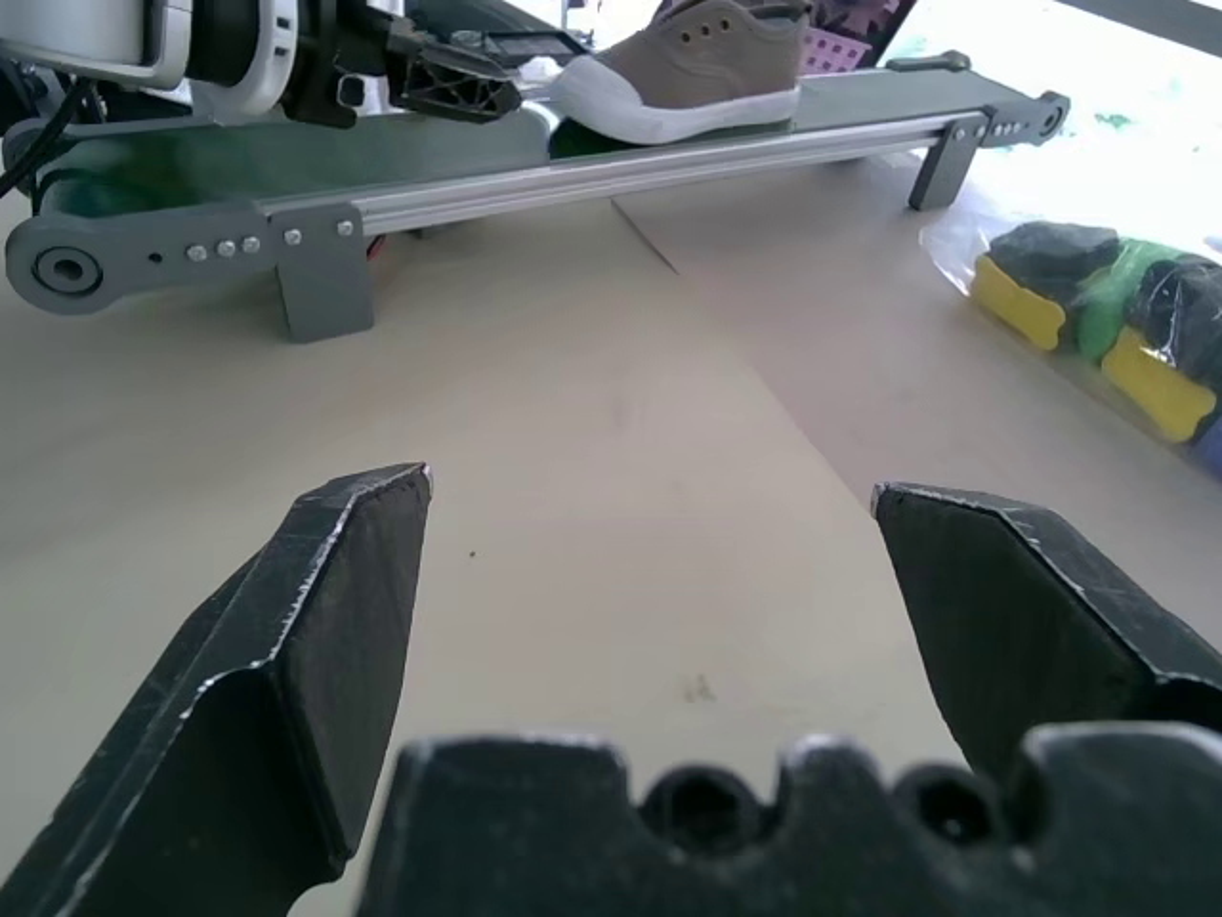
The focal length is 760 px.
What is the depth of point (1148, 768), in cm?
4.8
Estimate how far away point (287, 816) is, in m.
0.064
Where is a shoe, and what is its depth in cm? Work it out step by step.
Location: (715, 65)
Edge pixels: (551, 95), (801, 48)
Span in pixels = √((801 - 551)² + (95 - 48)²) = 254 px
True span ≈ 13.8 cm
Depth = focal length × true span / span in pixels = 760 × 13.8 / 254 = 41.3 cm
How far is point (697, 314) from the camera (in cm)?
43.8
